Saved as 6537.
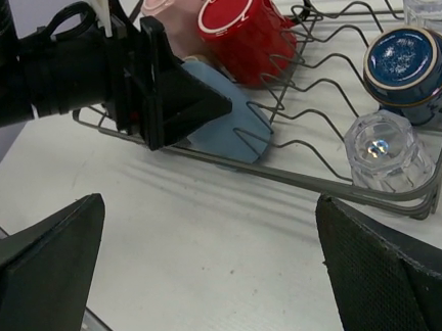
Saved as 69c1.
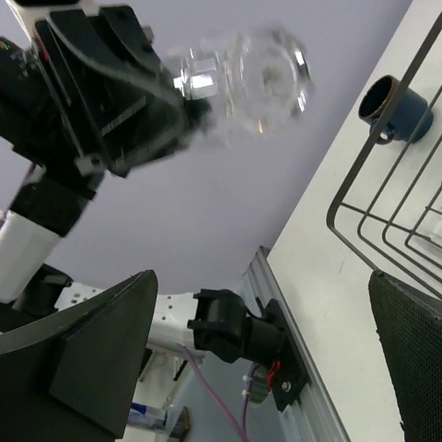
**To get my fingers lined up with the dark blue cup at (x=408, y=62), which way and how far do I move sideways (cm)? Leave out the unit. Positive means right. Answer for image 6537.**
13.9

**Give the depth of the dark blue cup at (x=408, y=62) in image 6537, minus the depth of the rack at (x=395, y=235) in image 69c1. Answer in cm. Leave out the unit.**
-16.6

